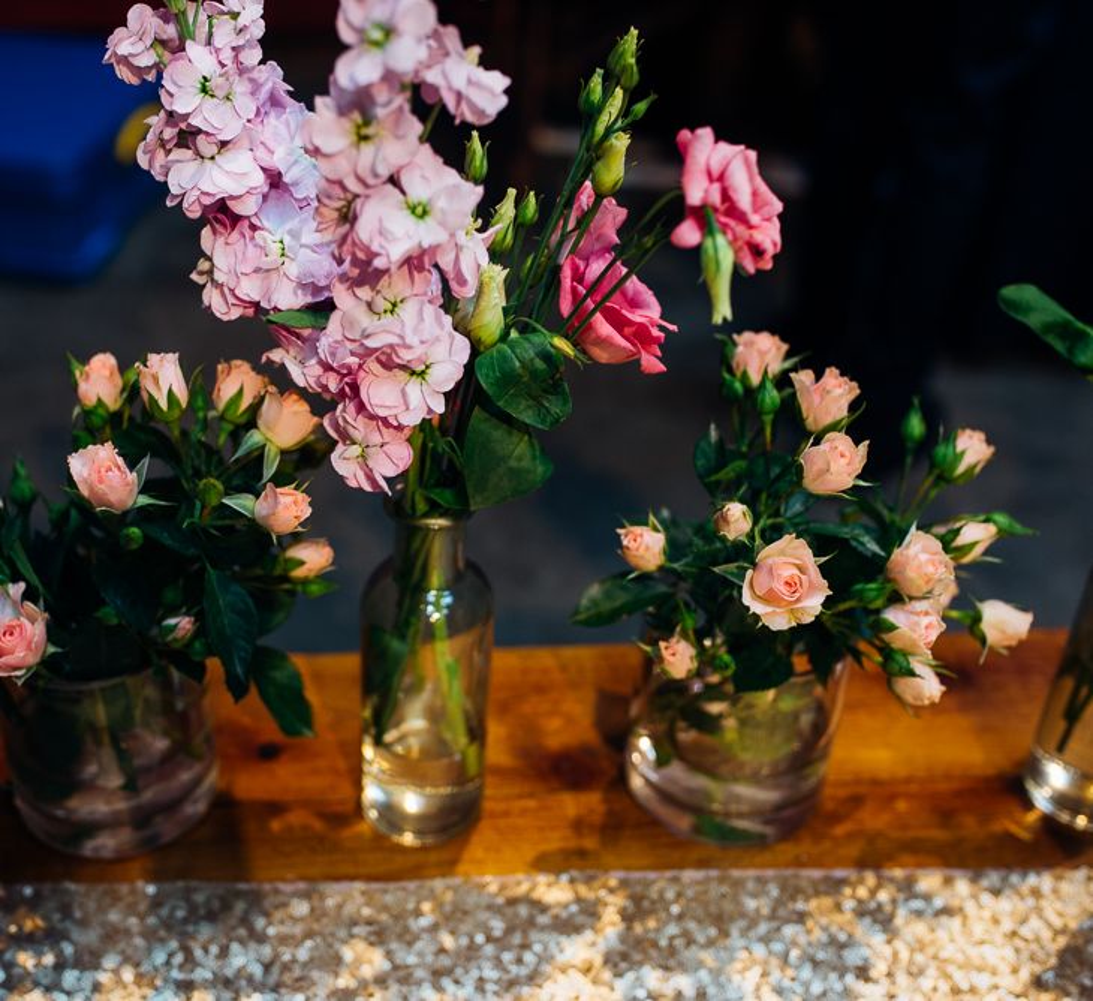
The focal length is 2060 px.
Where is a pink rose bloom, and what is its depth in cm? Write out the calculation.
Pixel: (728, 200)
Endpoints: (687, 129), (767, 270)
Size in the image = √((767 − 687)² + (270 − 129)²) = 162 px
True size ≈ 6.3 cm
Depth = focal length × true size ÷ size in the image = 2060 × 6.3 ÷ 162 = 80.1 cm
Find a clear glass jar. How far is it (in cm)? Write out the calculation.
Pixel: (424, 684)
Endpoints: (418, 842), (430, 519)
Size in the image = √((430 − 418)² + (842 − 519)²) = 323 px
True size ≈ 15.6 cm
Depth = focal length × true size ÷ size in the image = 2060 × 15.6 ÷ 323 = 99.5 cm
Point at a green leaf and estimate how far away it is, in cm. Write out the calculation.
Pixel: (231, 628)
Endpoints: (220, 571), (243, 696)
Size in the image = √((243 − 220)² + (696 − 571)²) = 127 px
True size ≈ 5.6 cm
Depth = focal length × true size ÷ size in the image = 2060 × 5.6 ÷ 127 = 90.8 cm
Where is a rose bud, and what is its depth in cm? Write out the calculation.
Pixel: (785, 585)
Endpoints: (779, 630), (792, 535)
Size in the image = √((792 − 779)² + (630 − 535)²) = 96 px
True size ≈ 4.1 cm
Depth = focal length × true size ÷ size in the image = 2060 × 4.1 ÷ 96 = 88.0 cm
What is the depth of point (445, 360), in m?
0.832
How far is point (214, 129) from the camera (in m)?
0.834
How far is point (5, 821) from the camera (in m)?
1.033
